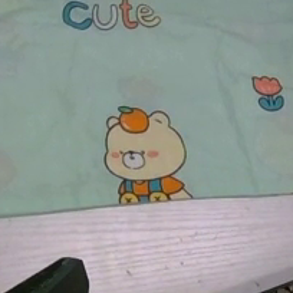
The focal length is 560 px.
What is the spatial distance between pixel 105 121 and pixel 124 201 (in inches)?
2.80

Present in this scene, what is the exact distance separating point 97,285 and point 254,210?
0.500 ft

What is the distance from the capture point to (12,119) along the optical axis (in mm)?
447

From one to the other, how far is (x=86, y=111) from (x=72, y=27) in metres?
0.082

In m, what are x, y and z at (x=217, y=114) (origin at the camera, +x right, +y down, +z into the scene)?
(0.065, -0.028, 0.508)

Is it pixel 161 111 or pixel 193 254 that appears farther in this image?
pixel 161 111

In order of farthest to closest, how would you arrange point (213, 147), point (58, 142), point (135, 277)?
point (213, 147)
point (58, 142)
point (135, 277)

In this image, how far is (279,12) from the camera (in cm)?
59.2

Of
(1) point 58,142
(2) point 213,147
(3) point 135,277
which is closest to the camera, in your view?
(3) point 135,277

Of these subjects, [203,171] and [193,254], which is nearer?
[193,254]

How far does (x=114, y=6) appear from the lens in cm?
52.8

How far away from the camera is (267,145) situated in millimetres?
509

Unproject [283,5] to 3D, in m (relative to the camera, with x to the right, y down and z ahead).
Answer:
(0.146, -0.149, 0.599)

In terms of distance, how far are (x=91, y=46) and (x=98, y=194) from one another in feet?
0.448

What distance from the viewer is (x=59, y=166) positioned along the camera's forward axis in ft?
1.444

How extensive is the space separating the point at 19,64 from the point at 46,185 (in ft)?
0.351

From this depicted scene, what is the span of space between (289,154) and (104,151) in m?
0.174

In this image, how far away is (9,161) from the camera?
0.430m

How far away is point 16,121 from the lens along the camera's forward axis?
447 millimetres

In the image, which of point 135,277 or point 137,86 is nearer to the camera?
point 135,277

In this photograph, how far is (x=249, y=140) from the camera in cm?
50.5

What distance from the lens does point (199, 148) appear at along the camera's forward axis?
0.485 metres

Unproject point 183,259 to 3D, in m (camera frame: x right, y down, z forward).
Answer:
(0.029, 0.088, 0.433)
